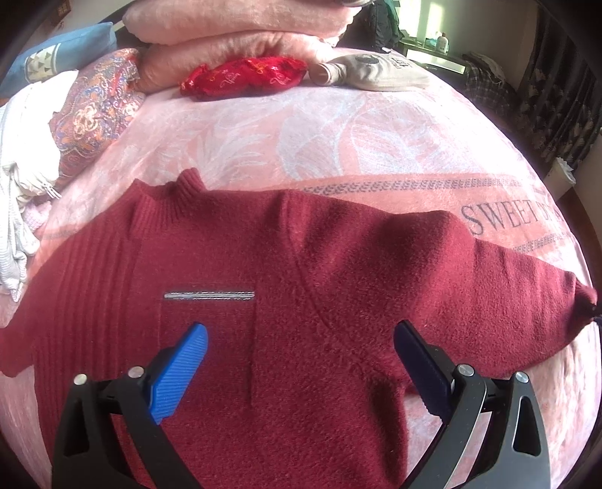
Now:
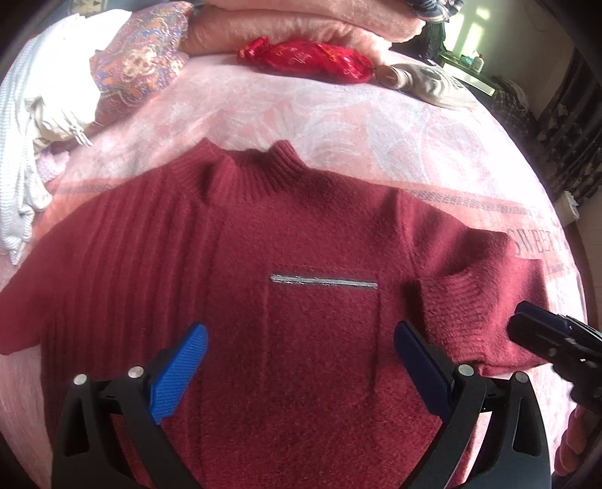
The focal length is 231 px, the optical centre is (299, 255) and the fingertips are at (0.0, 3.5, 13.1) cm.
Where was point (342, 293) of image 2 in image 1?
[218, 305]
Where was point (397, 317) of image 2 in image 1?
[274, 328]
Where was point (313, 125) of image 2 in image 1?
[227, 145]
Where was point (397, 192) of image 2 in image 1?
[284, 194]
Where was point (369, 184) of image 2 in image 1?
[254, 193]
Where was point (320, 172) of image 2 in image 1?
[208, 193]
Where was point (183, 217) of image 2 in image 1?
[114, 252]
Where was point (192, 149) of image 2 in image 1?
[126, 191]
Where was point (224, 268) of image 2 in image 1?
[136, 291]
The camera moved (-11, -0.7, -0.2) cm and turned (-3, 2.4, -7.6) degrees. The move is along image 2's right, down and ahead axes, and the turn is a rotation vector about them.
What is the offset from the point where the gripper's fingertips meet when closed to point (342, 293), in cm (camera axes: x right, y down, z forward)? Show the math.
Same point in image 1: (218, 305)
Lens distortion: small
Corrected for the turn = (218, 305) rotated by (3, -2.4, 7.6) degrees = (203, 281)
Disparity in x = 203 - 342 = -139 px
Pixels from centre = 203 - 299 = -96 px
Depth = (focal length * move right - pixels from centre * move ahead) / disparity = (231 * (-11) - (-96) * (-0.2)) / (-139) = (-2541 - 19.2) / (-139) = -2560.2 / (-139) = 18.4 cm
Right of the camera = (x - centre x) * depth / focal length = (342 - 299) * 18.4 / 231 = 3.4 cm
Down from the camera = (y - centre y) * depth / focal length = (293 - 255) * 18.4 / 231 = 3.0 cm
From the fingertips = (right, down, depth) - fingertips = (3.4, 3.0, 18.4) - (0.0, 3.5, 13.1) = (3.4, -0.5, 5.3) cm
Between the fingers? no
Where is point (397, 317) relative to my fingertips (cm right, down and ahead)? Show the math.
Same point in image 1: (274, 328)
Lens distortion: too large to triangulate
Depth by eye ≈ 16.8 cm
Right of the camera ≈ 7.7 cm
Down from the camera ≈ 4.9 cm
From the fingertips = (right, down, depth) - fingertips = (7.7, 4.9, 16.8) - (0.0, 3.5, 13.1) = (7.7, 1.4, 3.7) cm
Between the fingers? no
